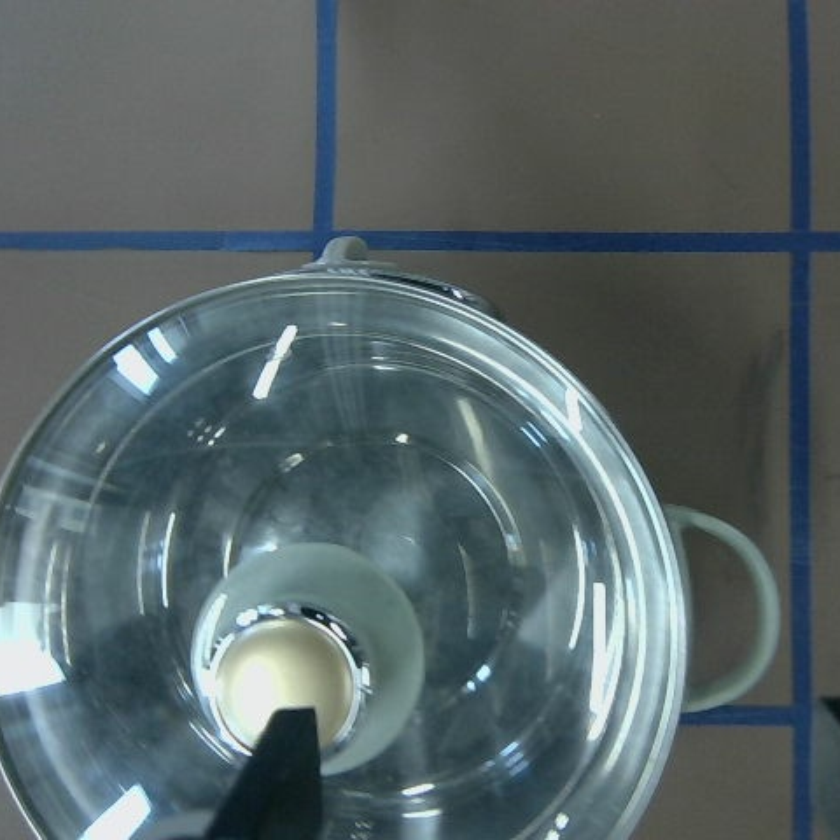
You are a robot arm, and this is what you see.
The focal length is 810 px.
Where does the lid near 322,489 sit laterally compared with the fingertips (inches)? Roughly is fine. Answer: 3 inches left
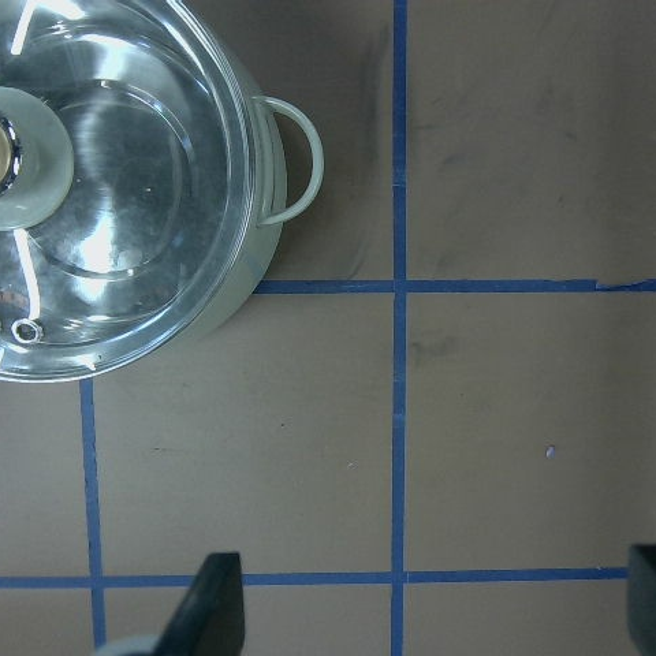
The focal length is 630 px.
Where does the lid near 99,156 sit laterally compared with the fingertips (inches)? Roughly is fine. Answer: 7 inches left
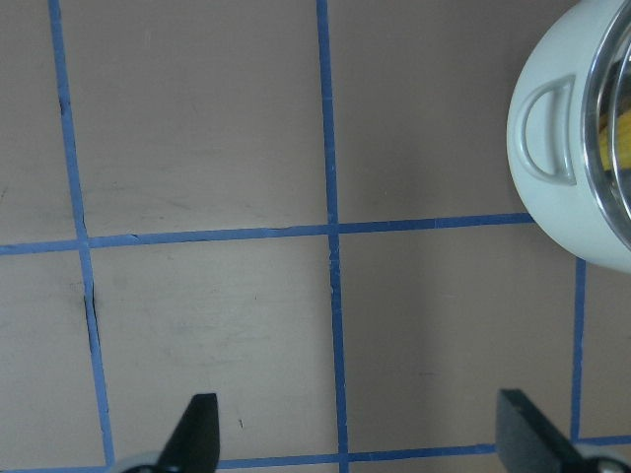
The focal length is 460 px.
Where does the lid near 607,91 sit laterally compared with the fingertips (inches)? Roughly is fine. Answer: 7 inches right
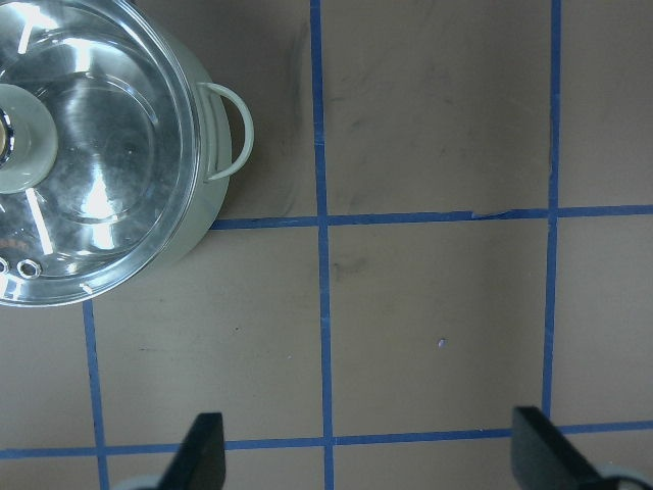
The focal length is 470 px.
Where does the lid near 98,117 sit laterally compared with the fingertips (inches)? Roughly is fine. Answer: 8 inches left
